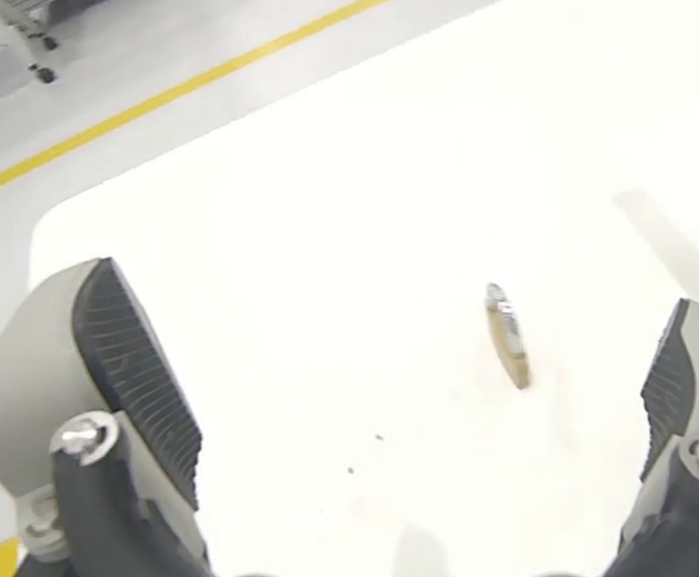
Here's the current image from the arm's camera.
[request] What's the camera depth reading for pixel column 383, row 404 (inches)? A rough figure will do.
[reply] 12
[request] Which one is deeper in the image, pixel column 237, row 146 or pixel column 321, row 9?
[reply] pixel column 321, row 9
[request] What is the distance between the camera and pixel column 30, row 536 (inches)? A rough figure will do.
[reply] 3
